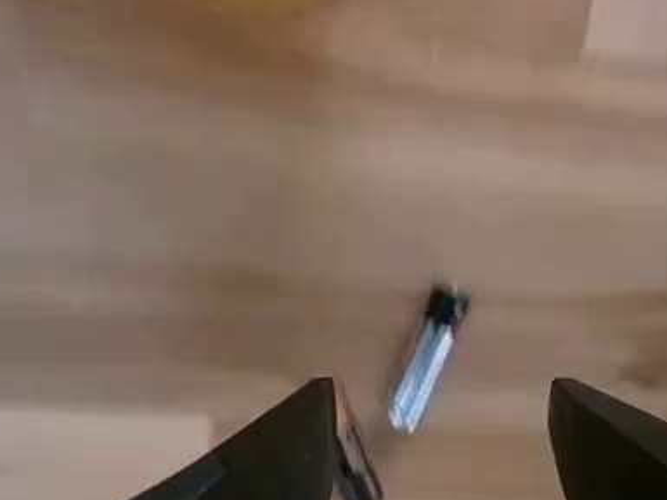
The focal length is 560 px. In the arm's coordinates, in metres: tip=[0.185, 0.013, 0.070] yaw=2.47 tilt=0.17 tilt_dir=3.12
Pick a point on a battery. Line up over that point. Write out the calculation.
Battery: pixel (423, 364)
Spot straight below the gripper: (397, 295)
Error right in the picture ≈ 0.010 m
Error up in the picture ≈ -0.025 m
Picture right, in the arm's axes = (cos(yaw), sin(yaw)) = (cos(2.47), sin(2.47)) = (-0.783, 0.622)
Picture up, in the arm's axes = (-sin(yaw), cos(yaw)) = (-0.622, -0.783)
Move = error right * picture right + error up * picture up = 0.010 * (-0.783, 0.622) + (-0.025) * (-0.622, -0.783) = (0.008, 0.026) m
Goal = tip + move = (0.185, 0.013) + (0.008, 0.026) = (0.193, 0.039) m
Length of the move = sqrt(0.008^2 + 0.026^2) = 0.027 m
Lined up to begin with (within 0.02 m)? 0.027 >= 0.02, so no
